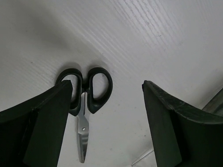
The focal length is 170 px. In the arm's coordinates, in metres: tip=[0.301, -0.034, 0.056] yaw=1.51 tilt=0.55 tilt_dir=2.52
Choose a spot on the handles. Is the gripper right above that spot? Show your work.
Handles: at (106, 85)
Spot straight below the gripper: (95, 62)
Error right in the image ~ 0.011 m
Error up in the image ~ -0.030 m
Image right, in the arm's axes = (cos(yaw), sin(yaw)) = (cos(1.51), sin(1.51)) = (0.061, 0.998)
Image up, in the arm's axes = (-sin(yaw), cos(yaw)) = (-0.998, 0.061)
Move = error right * image right + error up * image up = 0.011 * (0.061, 0.998) + (-0.030) * (-0.998, 0.061) = (0.031, 0.009) m
Goal = tip + move = (0.301, -0.034) + (0.031, 0.009) = (0.332, -0.025) m
Length of the move = sqrt(0.031**2 + 0.009**2) = 0.032 m
Lined up (within 0.02 m)? 0.032 >= 0.02, so no
